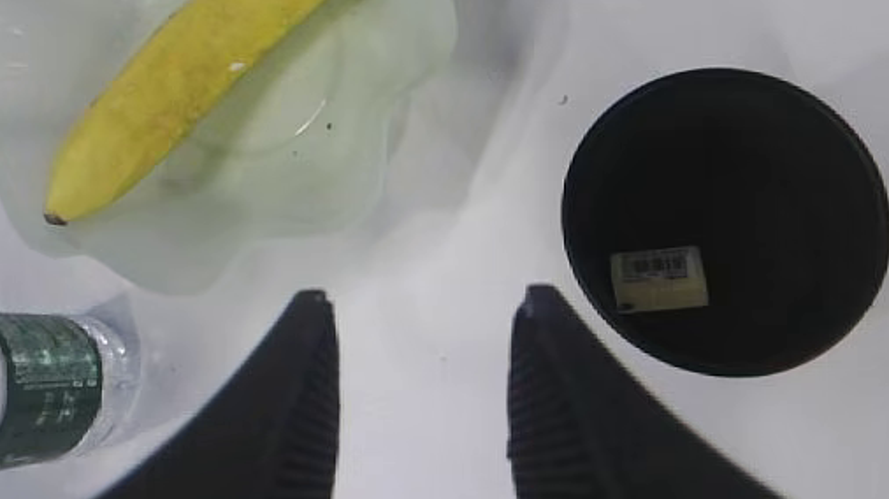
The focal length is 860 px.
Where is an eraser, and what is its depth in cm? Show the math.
Location: (663, 278)
Edge pixels: (656, 251), (661, 310)
Apparent size = sqrt((661 - 656)^2 + (310 - 251)^2) = 59 px
Actual size ≈ 2.2 cm
Distance = focal length * actual size / apparent size = 860 * 2.2 / 59 = 32.1 cm
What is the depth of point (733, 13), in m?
0.345
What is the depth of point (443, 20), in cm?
33.0
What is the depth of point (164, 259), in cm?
33.9
